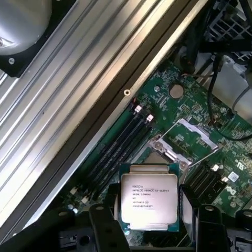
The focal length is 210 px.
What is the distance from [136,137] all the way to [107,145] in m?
0.044

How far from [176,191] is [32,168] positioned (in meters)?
0.269

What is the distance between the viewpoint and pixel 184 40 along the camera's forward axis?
11.90 inches

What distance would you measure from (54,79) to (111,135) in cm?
12.9

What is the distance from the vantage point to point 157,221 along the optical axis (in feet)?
0.453

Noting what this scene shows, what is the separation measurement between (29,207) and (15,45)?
0.246 m

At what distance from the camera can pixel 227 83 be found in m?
0.306

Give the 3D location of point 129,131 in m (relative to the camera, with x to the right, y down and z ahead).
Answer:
(0.006, 0.007, 0.298)

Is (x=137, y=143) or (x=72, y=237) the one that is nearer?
(x=72, y=237)

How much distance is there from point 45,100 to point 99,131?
215 millimetres

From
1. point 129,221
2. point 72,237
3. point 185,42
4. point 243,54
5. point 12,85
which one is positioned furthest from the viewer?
point 12,85

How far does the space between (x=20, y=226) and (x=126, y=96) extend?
0.127m

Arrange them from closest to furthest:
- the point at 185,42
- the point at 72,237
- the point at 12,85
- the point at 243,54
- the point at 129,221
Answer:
the point at 72,237
the point at 129,221
the point at 243,54
the point at 185,42
the point at 12,85

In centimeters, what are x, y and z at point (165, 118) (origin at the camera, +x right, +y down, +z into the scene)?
(5.7, -1.1, 29.8)

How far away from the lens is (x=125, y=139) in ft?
0.983

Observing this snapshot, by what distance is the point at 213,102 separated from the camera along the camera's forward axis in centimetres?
29.3

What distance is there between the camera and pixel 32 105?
13.13 inches

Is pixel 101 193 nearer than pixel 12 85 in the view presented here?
Yes

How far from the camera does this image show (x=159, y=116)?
29.9 centimetres

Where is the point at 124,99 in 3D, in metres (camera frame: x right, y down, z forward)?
(-0.001, -0.019, 0.151)

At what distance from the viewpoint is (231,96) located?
1.005 ft

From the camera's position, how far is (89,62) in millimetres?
327
